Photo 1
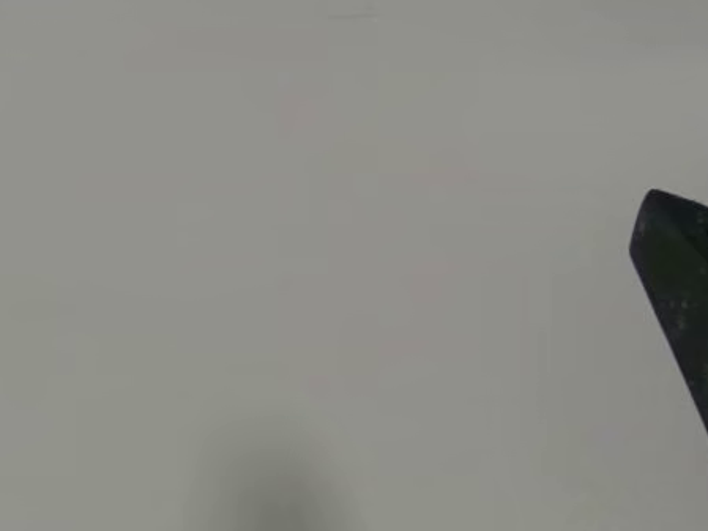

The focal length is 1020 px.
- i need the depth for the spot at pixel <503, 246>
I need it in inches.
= 9.8
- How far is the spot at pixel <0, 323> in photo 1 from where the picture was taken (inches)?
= 8.6
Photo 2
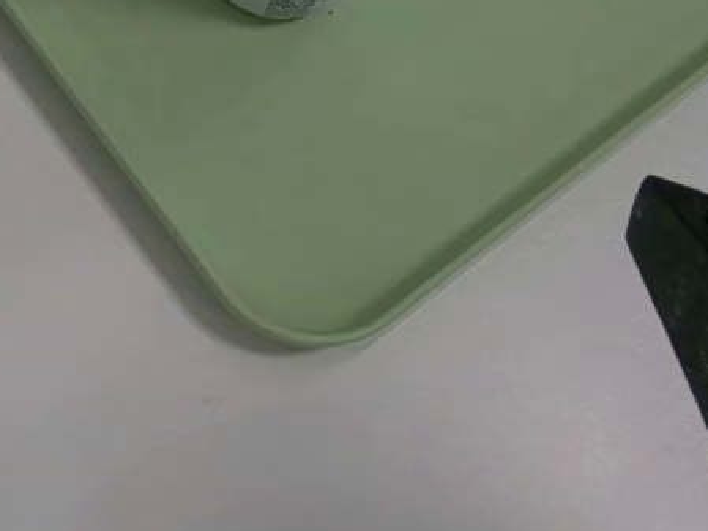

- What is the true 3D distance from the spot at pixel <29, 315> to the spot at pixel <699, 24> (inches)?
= 9.6
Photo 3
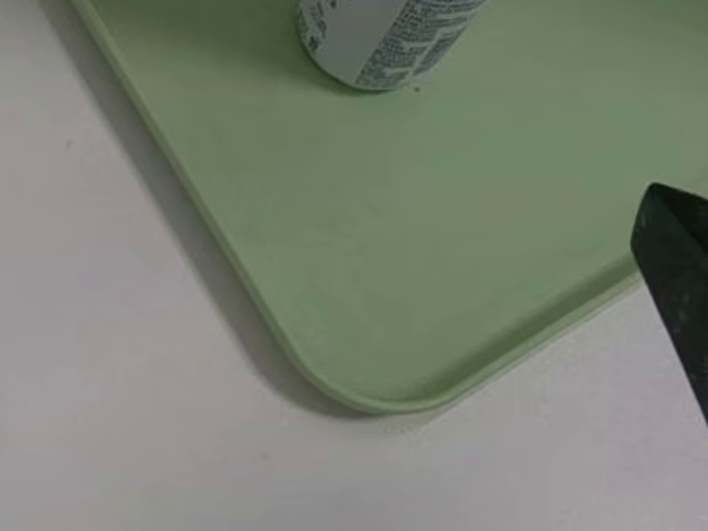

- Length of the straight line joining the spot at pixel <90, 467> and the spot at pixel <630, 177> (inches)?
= 7.7
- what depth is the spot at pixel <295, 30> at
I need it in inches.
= 12.8
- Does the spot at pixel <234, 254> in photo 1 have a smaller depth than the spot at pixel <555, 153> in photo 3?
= Yes
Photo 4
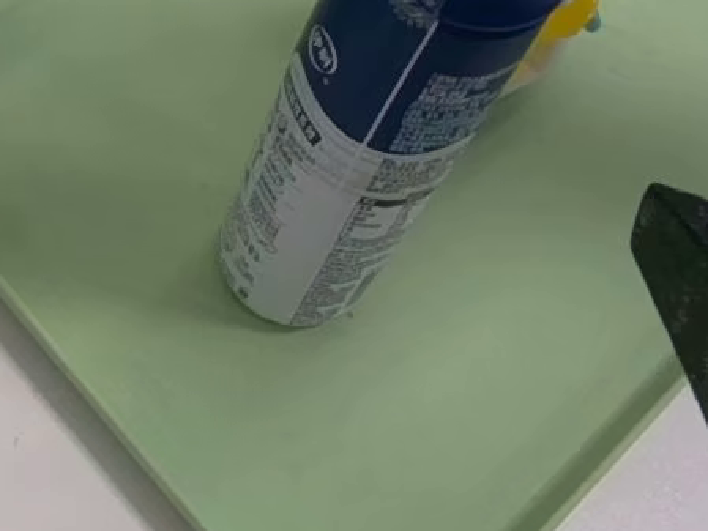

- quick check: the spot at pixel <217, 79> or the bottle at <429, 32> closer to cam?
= bottle at <429, 32>
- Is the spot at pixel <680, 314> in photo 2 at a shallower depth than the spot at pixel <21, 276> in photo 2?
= Yes
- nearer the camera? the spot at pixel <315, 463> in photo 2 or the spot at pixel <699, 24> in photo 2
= spot at pixel <315, 463> in photo 2
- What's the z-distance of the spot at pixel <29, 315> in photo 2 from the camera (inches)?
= 10.7
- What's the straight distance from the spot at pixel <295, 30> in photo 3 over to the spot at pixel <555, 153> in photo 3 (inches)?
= 3.6
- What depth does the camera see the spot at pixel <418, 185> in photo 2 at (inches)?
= 12.5
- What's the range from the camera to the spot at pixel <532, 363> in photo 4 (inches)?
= 13.6
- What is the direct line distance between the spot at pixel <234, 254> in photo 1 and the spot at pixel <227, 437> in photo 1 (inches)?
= 2.0
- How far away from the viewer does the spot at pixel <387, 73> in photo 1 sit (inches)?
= 11.6
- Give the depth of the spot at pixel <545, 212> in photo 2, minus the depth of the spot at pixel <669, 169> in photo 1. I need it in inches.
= 2.3
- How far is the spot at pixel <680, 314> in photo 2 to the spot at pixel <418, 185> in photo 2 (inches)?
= 7.8
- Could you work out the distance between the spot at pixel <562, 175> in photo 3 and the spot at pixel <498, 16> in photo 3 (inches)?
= 2.3
